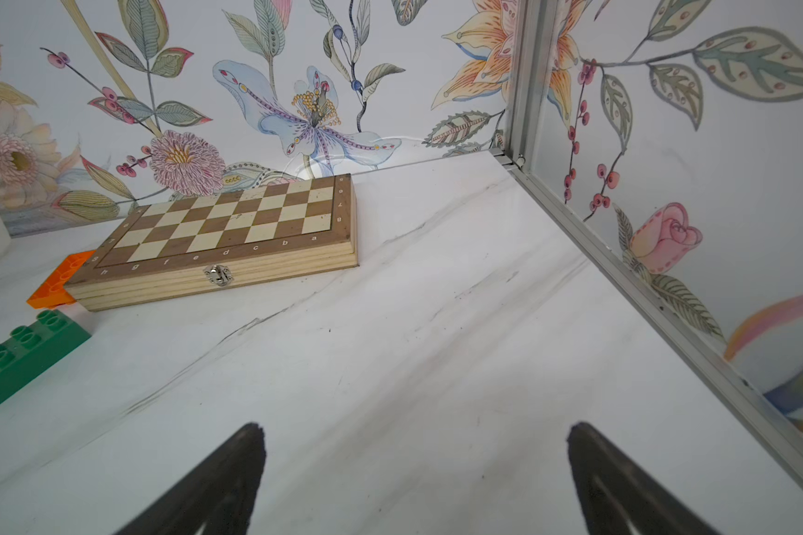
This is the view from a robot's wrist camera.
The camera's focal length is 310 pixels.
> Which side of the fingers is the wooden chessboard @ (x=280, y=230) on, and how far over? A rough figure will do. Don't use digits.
Five inches left.
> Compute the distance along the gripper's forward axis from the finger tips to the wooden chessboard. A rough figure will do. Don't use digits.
Eight inches.
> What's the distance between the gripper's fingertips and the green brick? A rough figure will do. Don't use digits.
Twelve inches.
